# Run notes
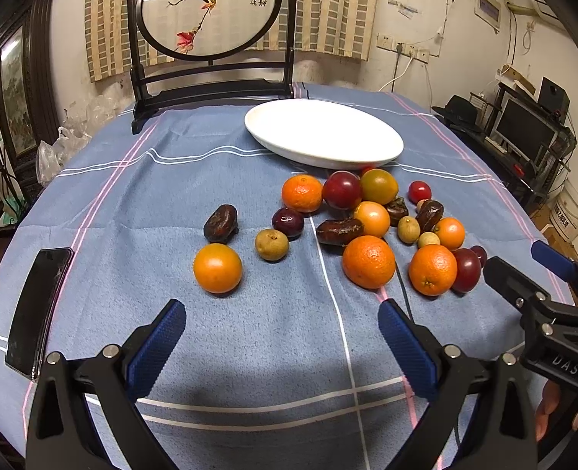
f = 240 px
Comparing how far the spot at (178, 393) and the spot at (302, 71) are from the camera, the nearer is the spot at (178, 393).
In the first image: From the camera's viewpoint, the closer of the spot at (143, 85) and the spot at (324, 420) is the spot at (324, 420).
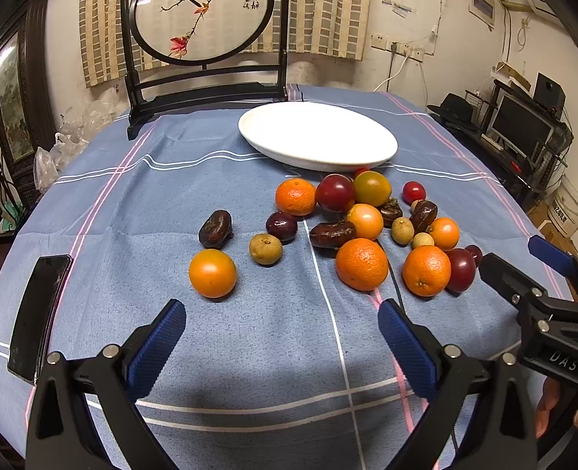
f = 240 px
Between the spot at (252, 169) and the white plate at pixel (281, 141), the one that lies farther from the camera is the white plate at pixel (281, 141).
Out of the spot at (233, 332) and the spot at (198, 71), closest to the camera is the spot at (233, 332).
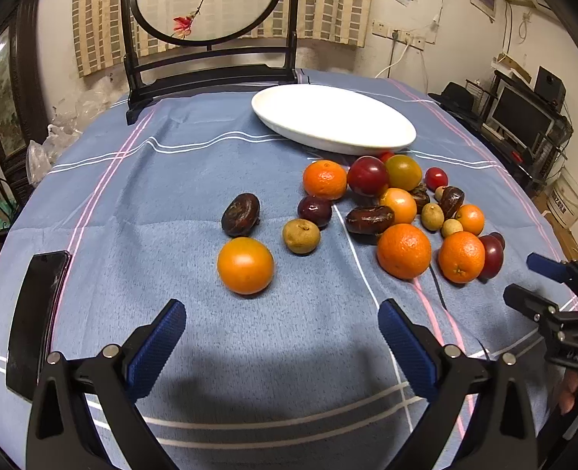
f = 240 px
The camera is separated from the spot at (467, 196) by 10.3 in.
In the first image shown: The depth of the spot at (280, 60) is 36.1 in.
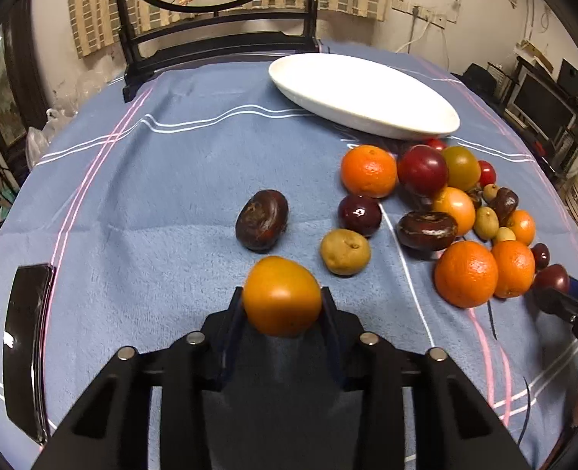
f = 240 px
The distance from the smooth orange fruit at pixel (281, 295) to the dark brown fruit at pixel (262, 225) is 1.9 in.
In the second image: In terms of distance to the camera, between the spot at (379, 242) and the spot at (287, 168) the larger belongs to the spot at (287, 168).
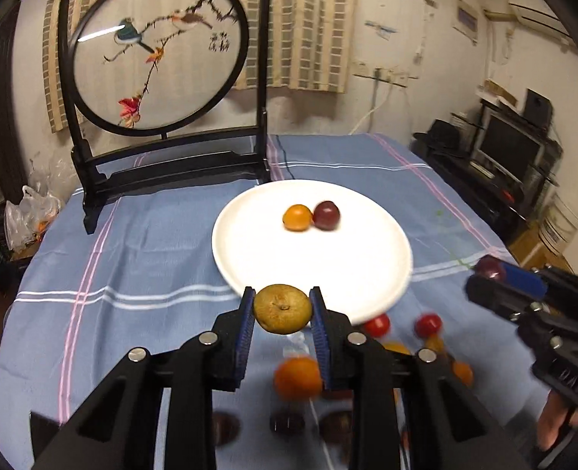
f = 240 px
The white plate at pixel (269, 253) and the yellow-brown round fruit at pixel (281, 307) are 7.8 in apart.
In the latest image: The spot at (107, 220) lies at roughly 12.8 in from the camera.
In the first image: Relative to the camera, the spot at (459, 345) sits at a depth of 5.8 in.
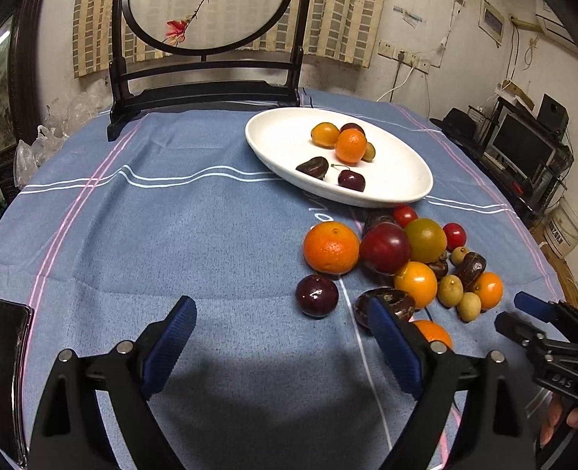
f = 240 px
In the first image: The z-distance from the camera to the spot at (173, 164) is 11.5 in.
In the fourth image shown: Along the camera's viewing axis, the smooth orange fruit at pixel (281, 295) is 3.7 in out.
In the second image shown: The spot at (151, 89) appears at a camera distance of 35.2 in.
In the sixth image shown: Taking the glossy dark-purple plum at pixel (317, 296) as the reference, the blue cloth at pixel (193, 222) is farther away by 2.0 in.
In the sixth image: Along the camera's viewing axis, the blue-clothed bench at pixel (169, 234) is 7.2 in out.
